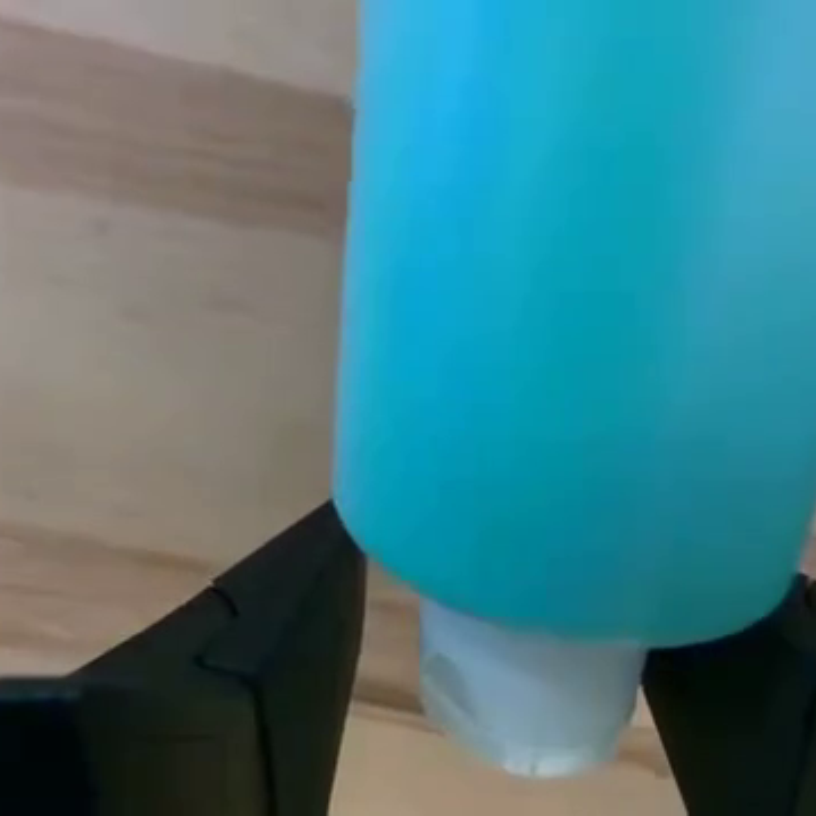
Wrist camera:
lateral and vertical fingertip move to the smooth teal-blue cylindrical bottle at (647, 162) ... 0 centimeters right; 5 centimeters up.
